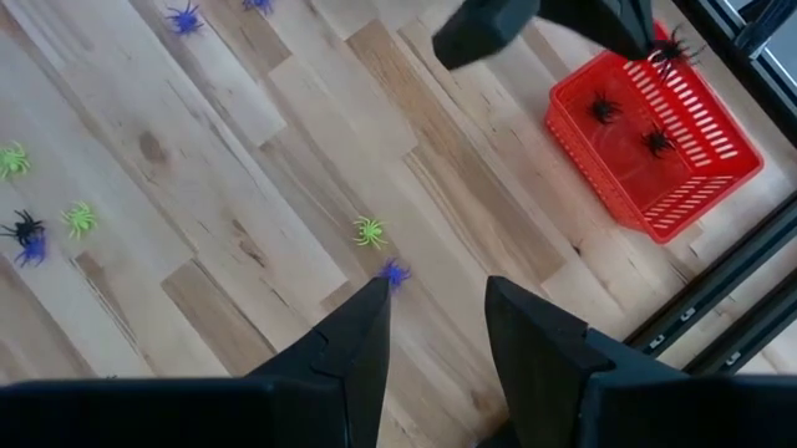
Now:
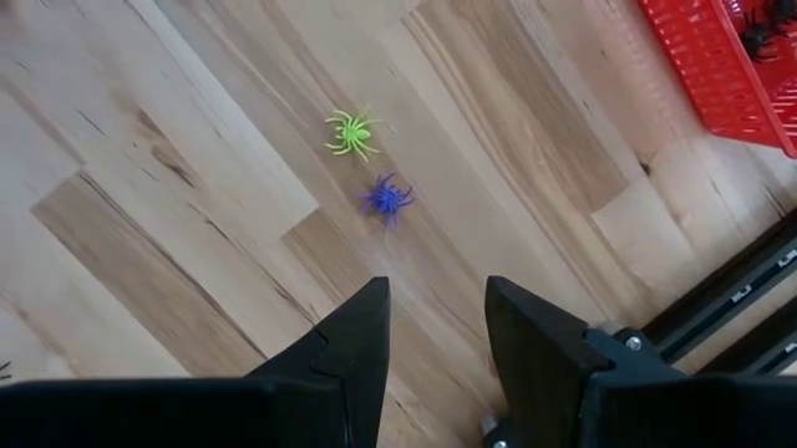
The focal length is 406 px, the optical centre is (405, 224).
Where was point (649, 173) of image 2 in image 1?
[580, 253]
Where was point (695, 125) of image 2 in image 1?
[609, 219]
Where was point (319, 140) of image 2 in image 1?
[348, 235]
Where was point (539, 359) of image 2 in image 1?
on the gripper
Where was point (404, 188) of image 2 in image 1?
[404, 267]
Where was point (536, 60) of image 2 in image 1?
[492, 180]
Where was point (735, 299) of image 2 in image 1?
[652, 345]
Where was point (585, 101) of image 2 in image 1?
[529, 206]
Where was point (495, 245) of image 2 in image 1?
[471, 307]
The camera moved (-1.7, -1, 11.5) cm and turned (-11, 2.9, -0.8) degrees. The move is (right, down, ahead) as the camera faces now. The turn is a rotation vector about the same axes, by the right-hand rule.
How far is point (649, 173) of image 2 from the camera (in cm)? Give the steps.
Same point in image 1: (580, 253)
Lens distortion: small
Without the rotation = (580, 253) rotated by (11, -2.9, 0.8) degrees = (557, 177)
Disparity in x = 557 - 649 = -92 px
Pixels from centre = 557 - 405 = 152 px
Depth = (focal length * move right - pixels from centre * move ahead) / disparity = (406 * (-1.7) - 152 * 11.5) / (-92) = (-690.2 - 1748) / (-92) = -2438.2 / (-92) = 26.5 cm
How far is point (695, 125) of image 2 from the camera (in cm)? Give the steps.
Same point in image 1: (609, 219)
Lens distortion: small
Without the rotation = (609, 219) rotated by (11, -2.9, 0.8) degrees = (588, 144)
Disparity in x = 588 - 695 = -107 px
Pixels from centre = 588 - 405 = 183 px
Depth = (focal length * move right - pixels from centre * move ahead) / disparity = (406 * (-1.7) - 183 * 11.5) / (-107) = (-690.2 - 2104.5) / (-107) = -2794.7 / (-107) = 26.1 cm
